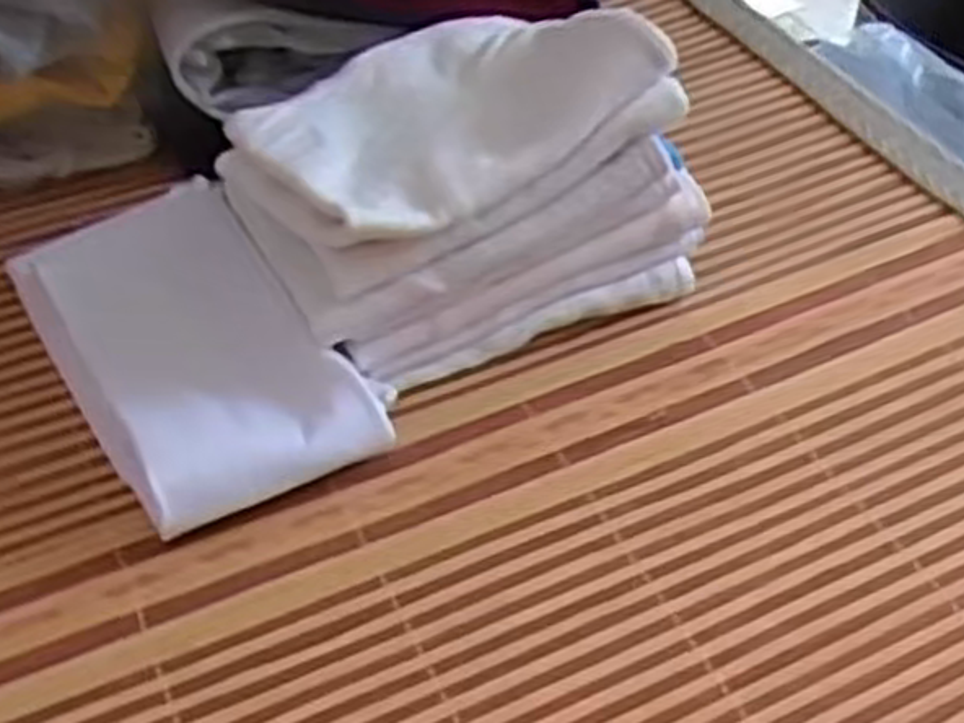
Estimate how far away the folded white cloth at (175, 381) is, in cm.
48.2
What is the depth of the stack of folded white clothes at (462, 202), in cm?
49.4
